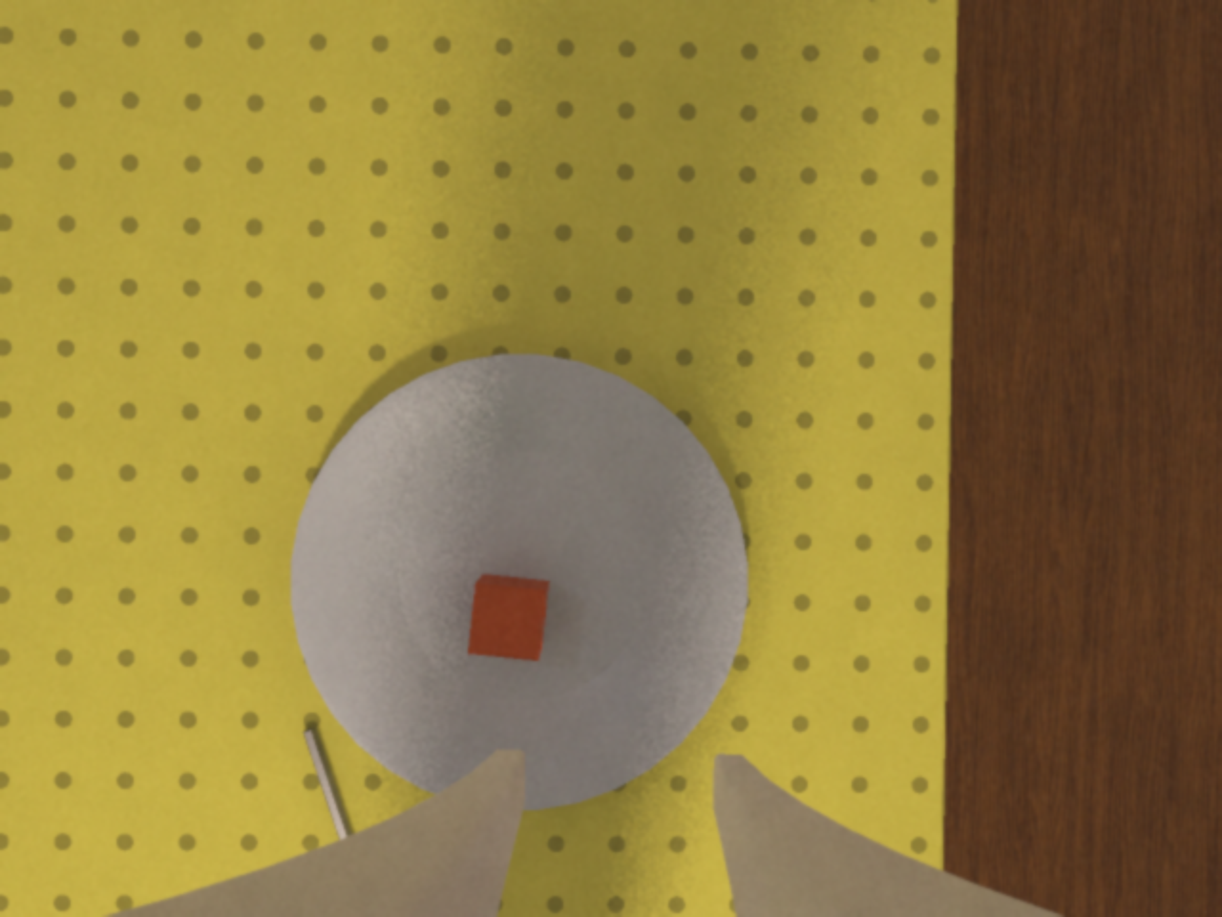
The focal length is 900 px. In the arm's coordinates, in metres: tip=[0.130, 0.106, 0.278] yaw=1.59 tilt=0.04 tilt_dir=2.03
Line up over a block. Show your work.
Block: pixel (508, 618)
Going straight down, the gripper lands at: (601, 555)
Gap right in the picture ≈ -0.042 m
Gap up in the picture ≈ -0.025 m
Picture right, in the arm's axes = (cos(yaw), sin(yaw)) = (cos(1.59), sin(1.59)) = (-0.019, 1.000)
Picture up, in the arm's axes = (-sin(yaw), cos(yaw)) = (-1.000, -0.019)
Move = gap right × picture right + gap up × picture up = -0.042 × (-0.019, 1.000) + (-0.025) × (-1.000, -0.019) = (0.026, -0.042) m
Target = tip + move = (0.130, 0.106) + (0.026, -0.042) = (0.156, 0.064) m
Length of the move = √(0.026² + (-0.042)²) = 0.049 m
Already lined up (within 0.02 m)? 0.049 ≥ 0.02, so no
